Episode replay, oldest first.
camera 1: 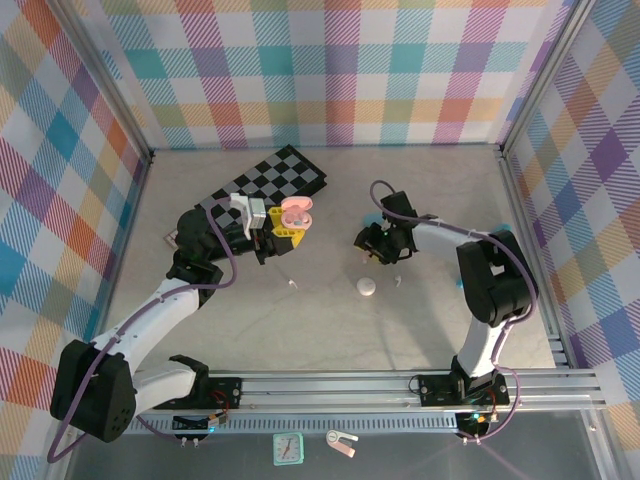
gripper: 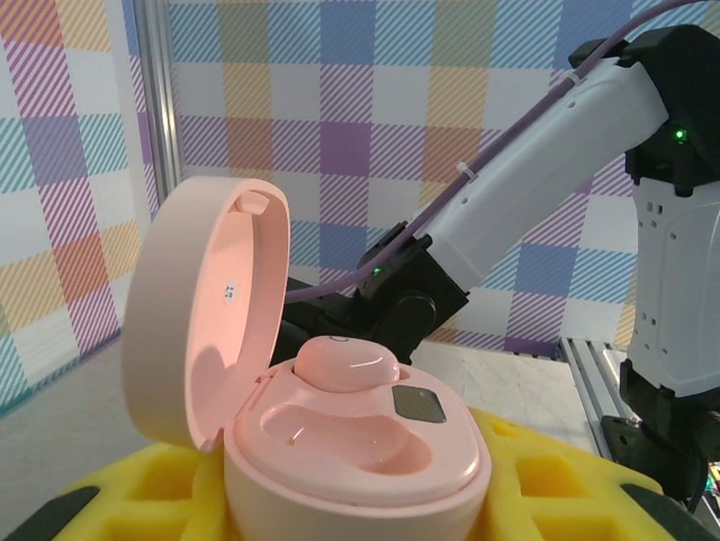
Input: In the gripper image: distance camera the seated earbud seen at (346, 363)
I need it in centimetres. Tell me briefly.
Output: The seated earbud seen at (346, 363) appears at a camera distance of 8.0 cm.
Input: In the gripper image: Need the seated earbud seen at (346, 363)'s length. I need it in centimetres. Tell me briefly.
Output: At its longest, the seated earbud seen at (346, 363) measures roughly 2.0 cm.
